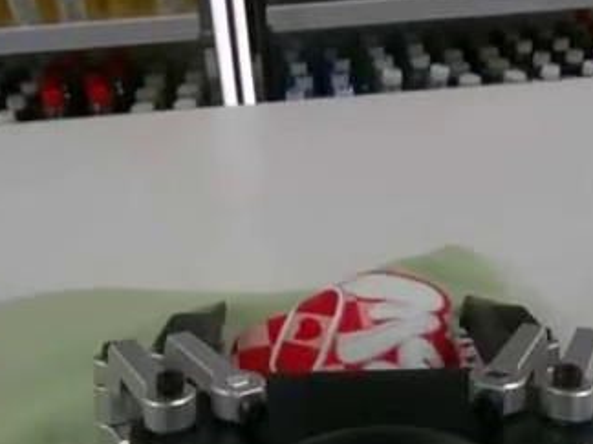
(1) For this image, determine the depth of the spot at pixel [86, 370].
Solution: 9.8 inches.
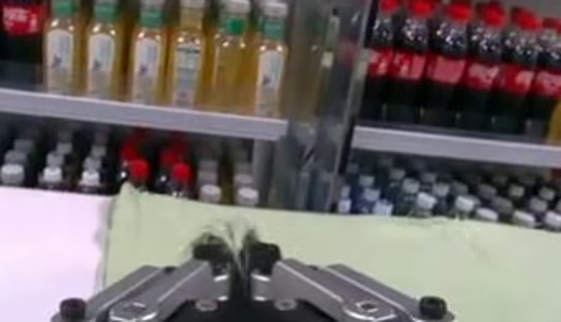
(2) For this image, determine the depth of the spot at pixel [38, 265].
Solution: 12.2 inches.
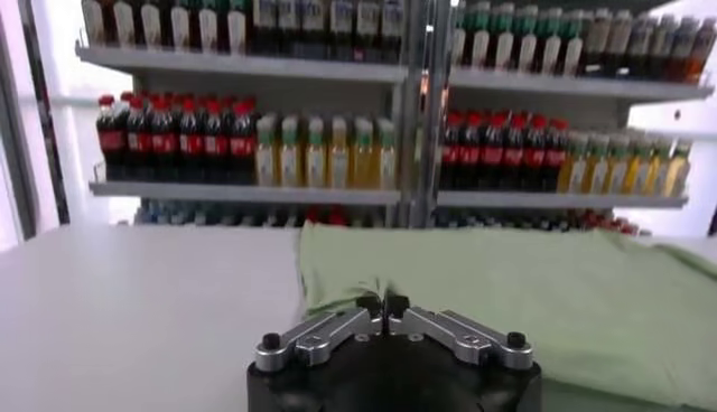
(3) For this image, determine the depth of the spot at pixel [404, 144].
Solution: 42.6 inches.
